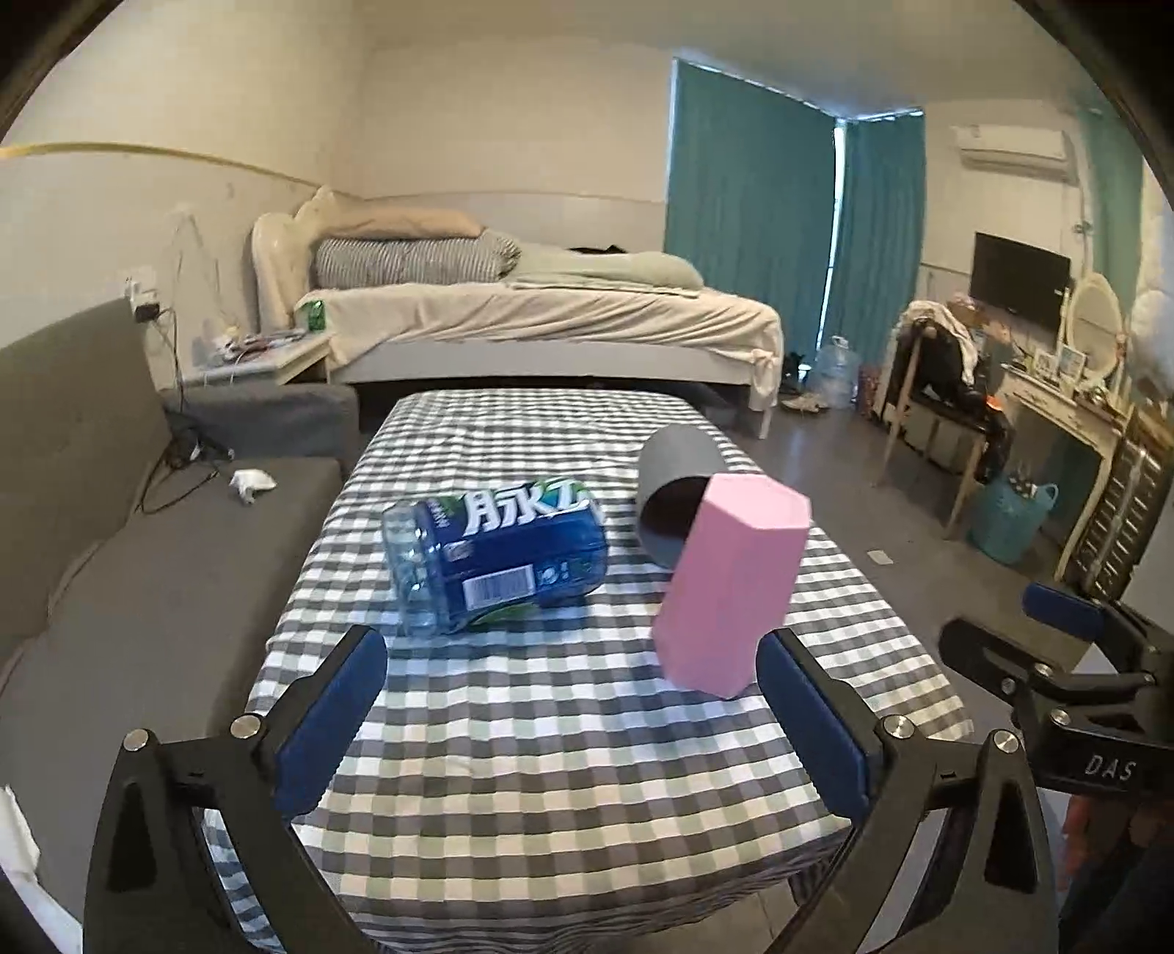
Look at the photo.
The range from the camera to the pink hexagonal cup is 177 mm.
In reality, the blue labelled bottle is 61 mm wide.
The estimate for the length of the blue labelled bottle is 108 mm.
From where the picture was taken, the blue labelled bottle is about 202 mm away.
